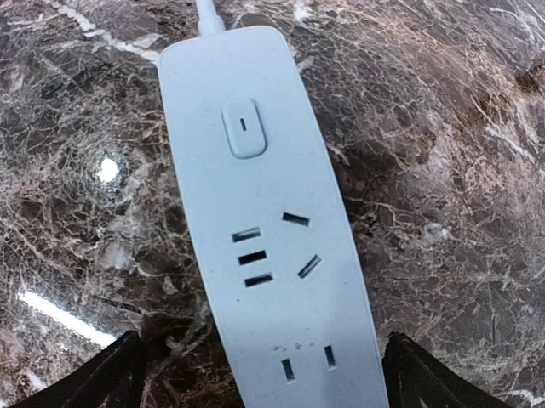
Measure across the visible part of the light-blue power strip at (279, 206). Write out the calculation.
Actual size ~ 4.3 cm
Edges: (190, 230), (339, 191)
Size in the image = sqrt((339 - 190)**2 + (230 - 191)**2) = 154 px
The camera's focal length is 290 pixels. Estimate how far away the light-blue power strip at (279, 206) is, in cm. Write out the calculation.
Distance from the camera = focal length * actual size / size in the image = 290 * 4.3 / 154 = 8.1 cm
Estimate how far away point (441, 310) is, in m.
0.107
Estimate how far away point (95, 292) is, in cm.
9.8
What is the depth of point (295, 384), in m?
0.073
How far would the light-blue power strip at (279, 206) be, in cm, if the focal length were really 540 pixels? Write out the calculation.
Distance from the camera = focal length * actual size / size in the image = 540 * 4.3 / 154 = 15.1 cm
